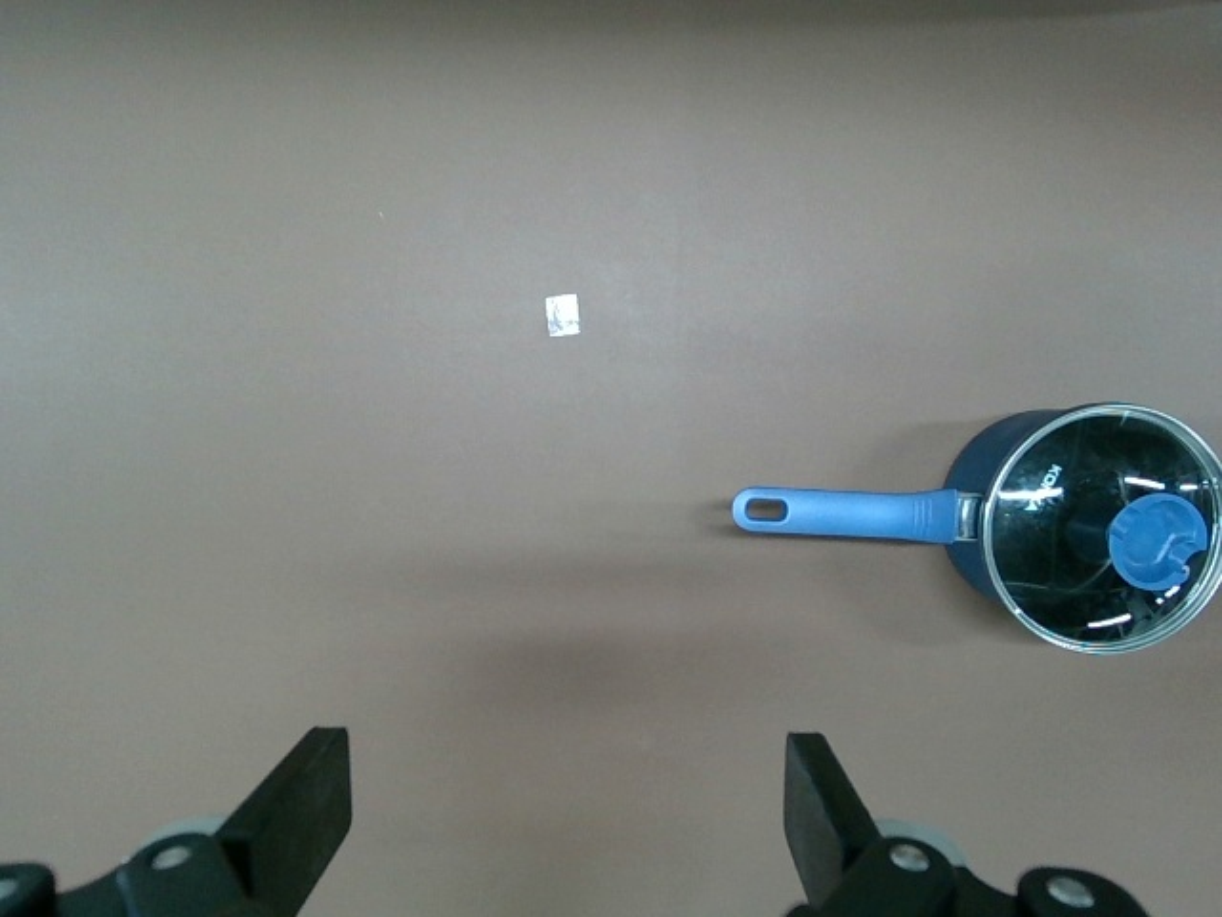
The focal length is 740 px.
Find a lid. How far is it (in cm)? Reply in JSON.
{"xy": [1104, 568], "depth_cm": 50.7}
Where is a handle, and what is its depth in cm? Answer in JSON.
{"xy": [770, 511], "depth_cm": 51.2}
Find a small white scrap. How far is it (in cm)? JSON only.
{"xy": [562, 306], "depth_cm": 57.4}
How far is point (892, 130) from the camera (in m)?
0.562
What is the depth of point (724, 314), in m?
0.574
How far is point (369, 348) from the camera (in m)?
0.577
